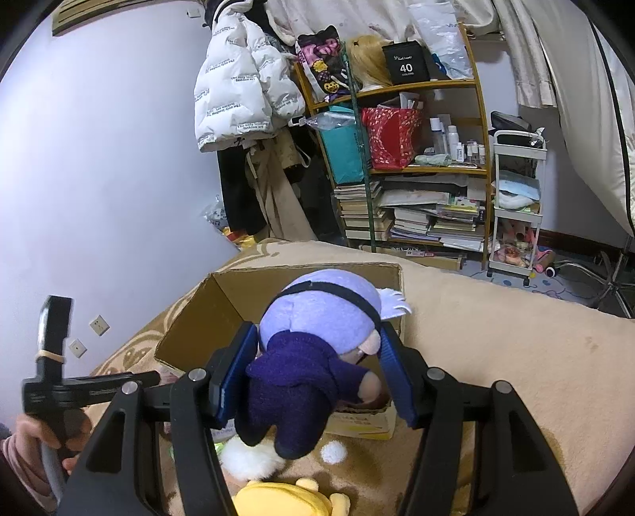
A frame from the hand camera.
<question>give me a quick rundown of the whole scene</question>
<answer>A gripper with blue-padded jaws is at a plush doll, with an open cardboard box behind it on a beige bed cover. Behind the bed there's a cluttered shelf with bags, bottles and stacks of paper or books, plus a small white rack. A jacket hangs on the left and a hand holds a black device at the left edge.</answer>
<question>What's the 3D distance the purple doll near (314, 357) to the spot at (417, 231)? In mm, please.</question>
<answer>1005 mm</answer>
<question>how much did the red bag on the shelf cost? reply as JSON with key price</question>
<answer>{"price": "can't tell from the photo"}</answer>
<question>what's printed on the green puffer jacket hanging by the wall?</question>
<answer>jacket's white, no print visible</answer>
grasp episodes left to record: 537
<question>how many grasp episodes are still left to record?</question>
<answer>537 episodes</answer>
